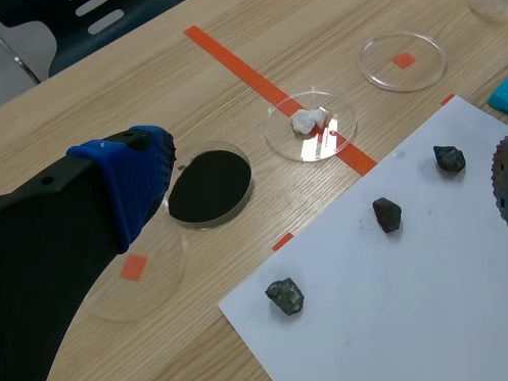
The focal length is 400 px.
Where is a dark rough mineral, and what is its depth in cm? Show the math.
Location: (282, 293)
Edges: (274, 282), (301, 309)
Size in the image = √((301 − 274)² + (309 − 282)²) = 38 px
Actual size ≈ 2.7 cm
Distance = focal length × actual size ÷ size in the image = 400 × 2.7 ÷ 38 = 28.4 cm
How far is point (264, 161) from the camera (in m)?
0.383
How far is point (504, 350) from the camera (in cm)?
26.2
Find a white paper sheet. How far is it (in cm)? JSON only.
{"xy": [444, 298], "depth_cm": 28.7}
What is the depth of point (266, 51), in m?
0.480
